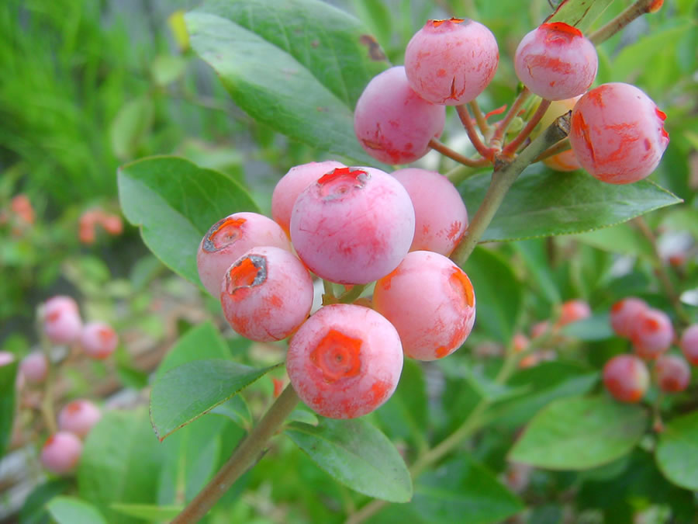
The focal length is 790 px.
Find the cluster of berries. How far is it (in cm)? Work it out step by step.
Position in the image: (542, 69)
Opposite edges: (372, 81), (663, 118)
Apparent size = √((663 − 372)² + (118 − 81)²) = 293 px
Physical size ≈ 3.3 cm
Depth = focal length × physical size / apparent size = 790 × 3.3 / 293 = 8.9 cm
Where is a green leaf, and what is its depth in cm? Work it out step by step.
Position in the image: (563, 203)
Opposite edges: (467, 206), (679, 199)
Apparent size = √((679 − 467)² + (206 − 199)²) = 212 px
Physical size ≈ 2.7 cm
Depth = focal length × physical size / apparent size = 790 × 2.7 / 212 = 10.1 cm
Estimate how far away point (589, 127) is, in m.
0.09
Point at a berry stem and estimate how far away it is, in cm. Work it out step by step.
Position in the image: (503, 185)
Opposite edges: (450, 258), (565, 114)
Apparent size = √((565 − 450)² + (258 − 114)²) = 184 px
Physical size ≈ 2.1 cm
Depth = focal length × physical size / apparent size = 790 × 2.1 / 184 = 9.0 cm
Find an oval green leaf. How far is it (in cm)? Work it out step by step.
Position in the image: (581, 434)
Opposite edges: (511, 449), (646, 418)
Apparent size = √((646 − 511)² + (449 − 418)²) = 139 px
Physical size ≈ 2.7 cm
Depth = focal length × physical size / apparent size = 790 × 2.7 / 139 = 15.3 cm
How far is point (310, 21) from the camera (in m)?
0.12
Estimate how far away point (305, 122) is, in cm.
11.3
